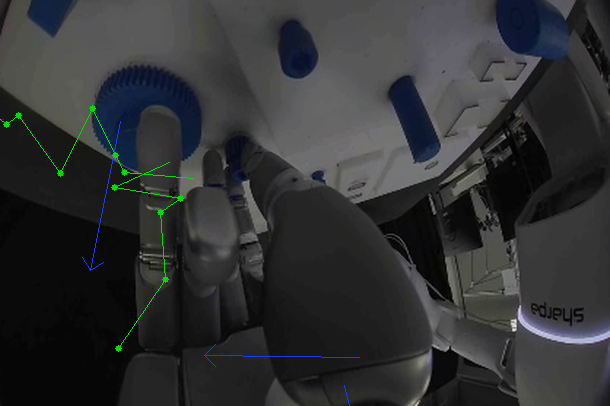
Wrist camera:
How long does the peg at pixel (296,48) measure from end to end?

It's about 0.8 inches long.

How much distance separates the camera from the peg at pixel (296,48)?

Depth: 2.2 inches.

